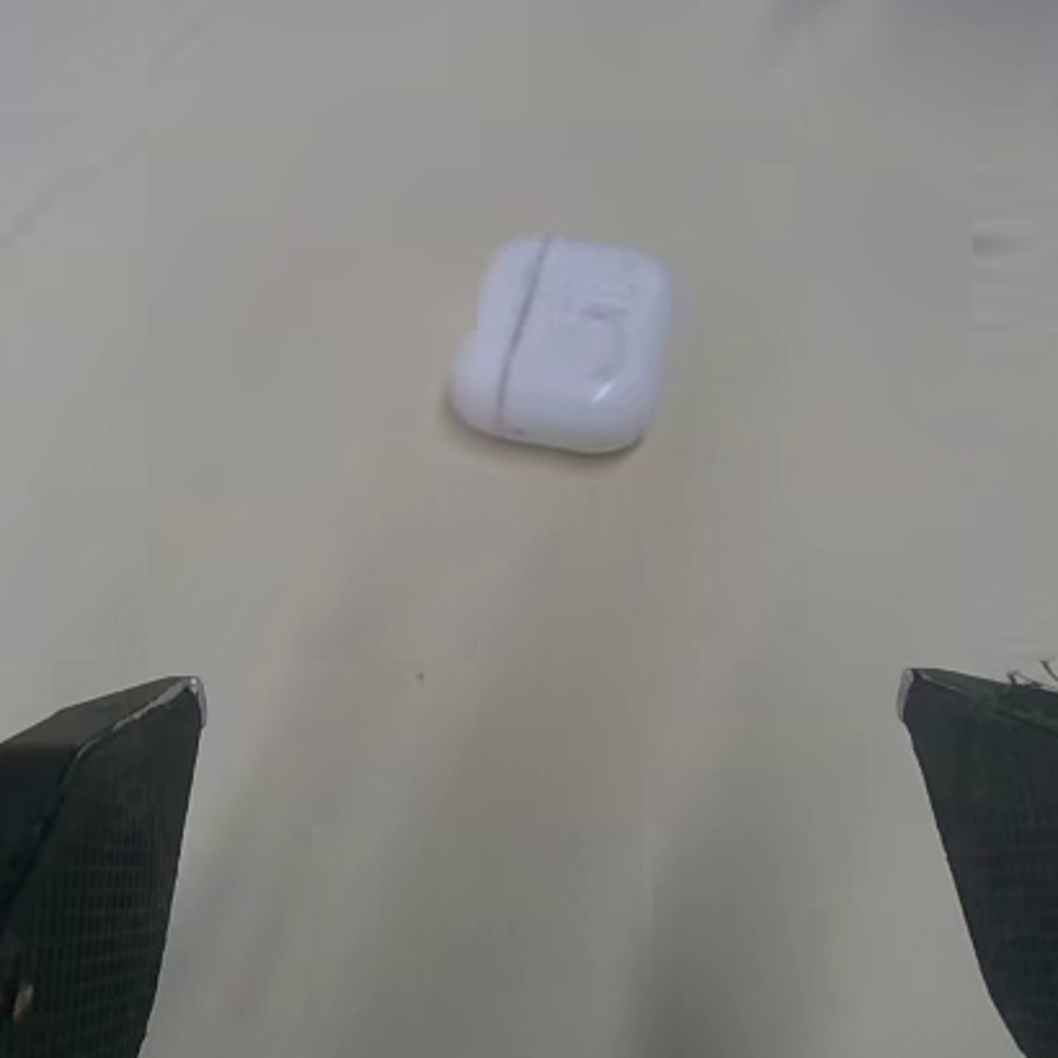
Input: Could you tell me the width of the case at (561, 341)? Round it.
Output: ~0.04 metres
